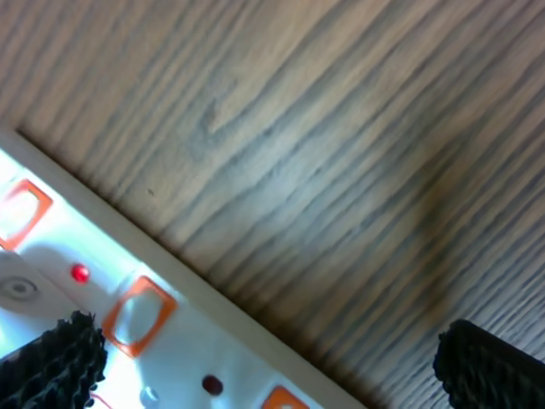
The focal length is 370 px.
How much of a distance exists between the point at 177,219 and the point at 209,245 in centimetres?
1.5

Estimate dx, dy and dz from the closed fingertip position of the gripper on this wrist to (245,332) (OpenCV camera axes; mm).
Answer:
(-10, 6, 23)

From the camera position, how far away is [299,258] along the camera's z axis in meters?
0.125

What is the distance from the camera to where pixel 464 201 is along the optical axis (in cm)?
11.1

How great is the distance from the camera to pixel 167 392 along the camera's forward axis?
11.1cm

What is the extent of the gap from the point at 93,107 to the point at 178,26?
0.147ft

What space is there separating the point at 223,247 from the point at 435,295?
0.072m

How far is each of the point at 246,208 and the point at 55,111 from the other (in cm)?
8.7

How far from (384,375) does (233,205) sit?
0.249 feet

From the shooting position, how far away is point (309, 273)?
0.408 feet

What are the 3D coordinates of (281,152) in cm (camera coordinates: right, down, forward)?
(0.3, -1.7, 12.4)

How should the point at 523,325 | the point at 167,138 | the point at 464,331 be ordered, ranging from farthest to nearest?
1. the point at 167,138
2. the point at 523,325
3. the point at 464,331

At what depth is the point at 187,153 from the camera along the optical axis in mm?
133

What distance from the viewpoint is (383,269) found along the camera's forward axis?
0.389ft

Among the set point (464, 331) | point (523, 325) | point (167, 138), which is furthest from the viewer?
point (167, 138)

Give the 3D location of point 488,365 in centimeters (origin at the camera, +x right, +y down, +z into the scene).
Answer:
(4.6, 3.4, 7.6)

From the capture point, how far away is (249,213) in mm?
128

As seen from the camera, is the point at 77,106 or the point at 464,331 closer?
the point at 464,331

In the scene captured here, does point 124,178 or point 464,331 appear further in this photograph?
point 124,178

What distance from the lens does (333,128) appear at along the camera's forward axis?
120 millimetres

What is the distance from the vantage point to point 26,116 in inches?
5.84

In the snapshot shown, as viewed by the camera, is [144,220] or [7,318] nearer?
[7,318]

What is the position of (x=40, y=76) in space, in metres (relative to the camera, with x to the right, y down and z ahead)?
(-0.092, -0.051, 0.146)

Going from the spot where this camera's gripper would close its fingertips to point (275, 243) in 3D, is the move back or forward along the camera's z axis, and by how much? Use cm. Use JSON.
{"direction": "forward", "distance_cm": 3.2}

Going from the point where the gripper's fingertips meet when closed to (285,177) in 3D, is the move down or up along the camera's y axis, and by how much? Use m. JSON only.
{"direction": "up", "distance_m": 0.043}

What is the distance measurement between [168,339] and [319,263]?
53mm

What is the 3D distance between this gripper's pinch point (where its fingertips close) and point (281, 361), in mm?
24
